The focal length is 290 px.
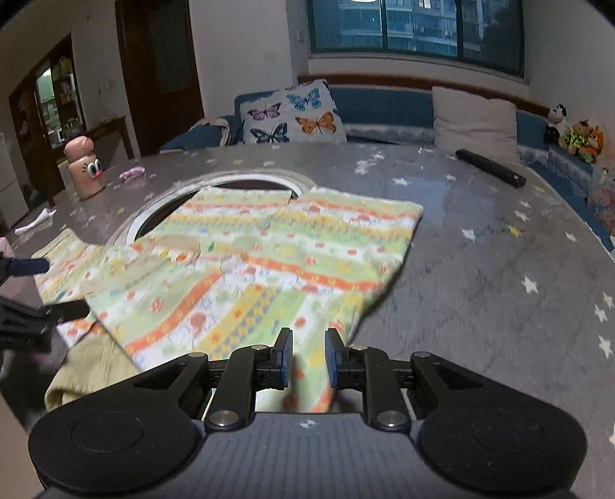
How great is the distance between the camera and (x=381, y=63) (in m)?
1.92

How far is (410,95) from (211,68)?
150.5 cm

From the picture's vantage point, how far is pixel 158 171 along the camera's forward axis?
0.58 m

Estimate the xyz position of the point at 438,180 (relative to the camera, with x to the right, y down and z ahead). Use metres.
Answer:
(0.214, -0.140, 0.419)

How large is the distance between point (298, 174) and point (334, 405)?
1.256ft

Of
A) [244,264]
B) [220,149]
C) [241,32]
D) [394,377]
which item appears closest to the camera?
[394,377]

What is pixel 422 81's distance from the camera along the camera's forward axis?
1.69 meters

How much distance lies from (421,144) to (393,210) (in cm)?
164.3

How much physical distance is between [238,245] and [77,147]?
549 mm

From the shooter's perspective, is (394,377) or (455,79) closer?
(394,377)

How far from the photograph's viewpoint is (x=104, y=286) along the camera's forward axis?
0.25 meters

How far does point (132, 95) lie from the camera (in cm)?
198.2

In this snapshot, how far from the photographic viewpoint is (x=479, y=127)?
136.9 centimetres

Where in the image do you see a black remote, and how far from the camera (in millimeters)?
(490, 168), 445 millimeters

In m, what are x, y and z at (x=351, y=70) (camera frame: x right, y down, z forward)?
(0.370, -1.680, 2.017)

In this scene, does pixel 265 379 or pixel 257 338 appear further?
pixel 257 338

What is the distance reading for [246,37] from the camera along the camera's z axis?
1564mm

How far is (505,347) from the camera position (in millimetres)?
176
